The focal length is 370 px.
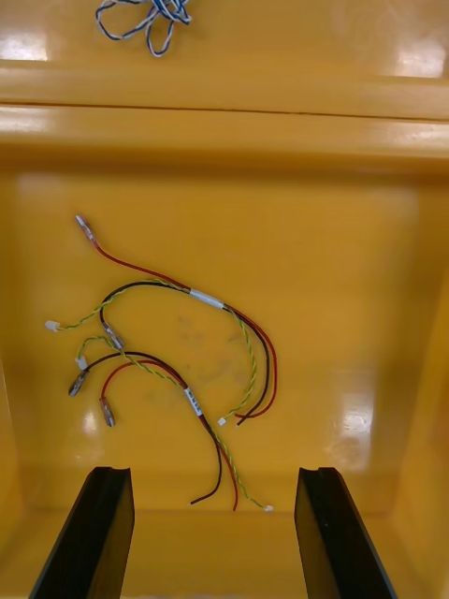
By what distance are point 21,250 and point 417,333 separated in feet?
0.877

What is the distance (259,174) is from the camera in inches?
8.60

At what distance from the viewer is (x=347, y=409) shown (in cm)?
27.0

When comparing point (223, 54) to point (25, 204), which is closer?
point (223, 54)

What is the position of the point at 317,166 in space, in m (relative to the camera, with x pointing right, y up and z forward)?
(0.057, 0.075, 0.207)

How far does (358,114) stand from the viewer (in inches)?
5.99

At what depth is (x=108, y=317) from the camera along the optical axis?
9.63 inches

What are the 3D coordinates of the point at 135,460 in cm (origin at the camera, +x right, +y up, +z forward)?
(-6.2, -12.4, 28.1)

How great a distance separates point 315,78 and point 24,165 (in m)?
0.167

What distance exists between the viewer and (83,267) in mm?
234

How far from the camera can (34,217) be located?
0.224 meters

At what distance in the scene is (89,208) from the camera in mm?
223

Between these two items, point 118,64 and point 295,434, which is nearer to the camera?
point 118,64

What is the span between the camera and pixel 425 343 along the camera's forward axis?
10.05 inches

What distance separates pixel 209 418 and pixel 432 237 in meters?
0.195

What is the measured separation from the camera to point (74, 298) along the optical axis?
240mm

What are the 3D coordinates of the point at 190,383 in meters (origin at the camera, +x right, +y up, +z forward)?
(-0.018, -0.059, 0.261)

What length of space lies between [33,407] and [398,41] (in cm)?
32.6

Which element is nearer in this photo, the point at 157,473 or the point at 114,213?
the point at 114,213

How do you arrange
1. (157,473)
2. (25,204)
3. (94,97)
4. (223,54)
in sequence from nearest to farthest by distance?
(94,97), (223,54), (25,204), (157,473)

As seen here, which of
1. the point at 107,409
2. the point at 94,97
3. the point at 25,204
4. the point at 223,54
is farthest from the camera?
the point at 107,409

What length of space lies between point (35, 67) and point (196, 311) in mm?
153

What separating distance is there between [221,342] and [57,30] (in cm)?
20.2
